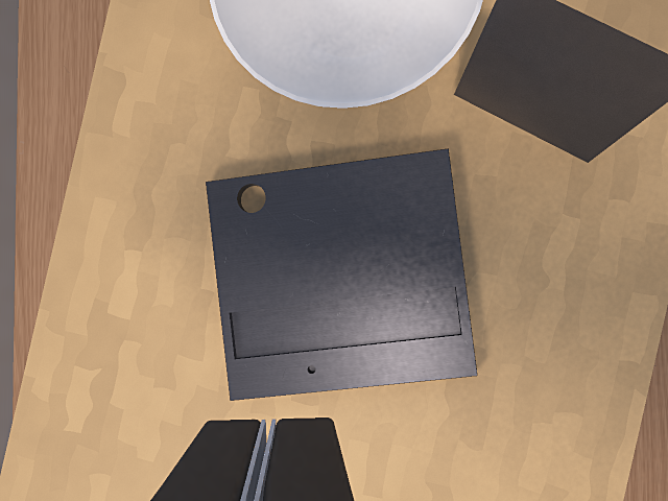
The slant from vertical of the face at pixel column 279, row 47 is 47°.
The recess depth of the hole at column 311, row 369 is 1.0 centimeters.
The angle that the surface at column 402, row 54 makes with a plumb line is 52°.
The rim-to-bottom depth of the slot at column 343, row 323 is 0.6 centimeters.
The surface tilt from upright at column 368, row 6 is 90°.
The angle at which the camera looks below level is 85°.
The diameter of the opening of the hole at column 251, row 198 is 2.1 centimeters.
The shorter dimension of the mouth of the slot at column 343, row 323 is 3.3 centimeters.
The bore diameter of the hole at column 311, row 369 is 0.6 centimeters.
